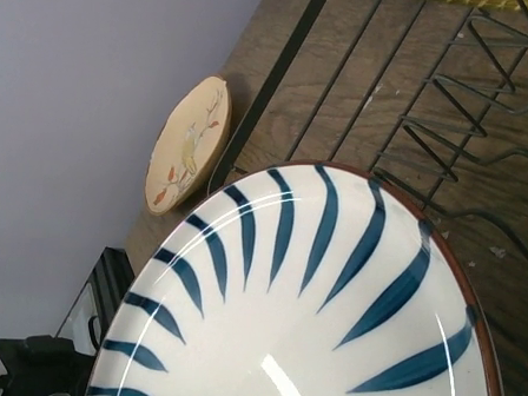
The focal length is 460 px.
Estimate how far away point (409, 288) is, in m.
0.137
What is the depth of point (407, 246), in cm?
13.8
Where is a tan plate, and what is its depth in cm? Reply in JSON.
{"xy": [192, 138], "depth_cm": 63.2}
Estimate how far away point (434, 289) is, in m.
0.128
